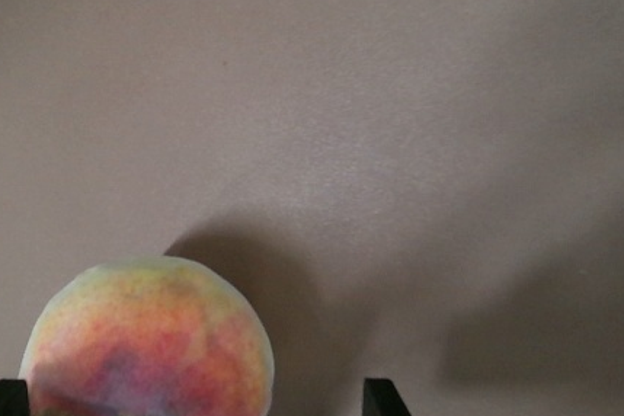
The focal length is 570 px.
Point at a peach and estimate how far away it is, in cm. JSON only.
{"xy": [146, 370], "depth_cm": 13.7}
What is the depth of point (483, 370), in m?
0.161
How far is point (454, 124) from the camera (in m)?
0.159
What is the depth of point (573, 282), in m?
0.149
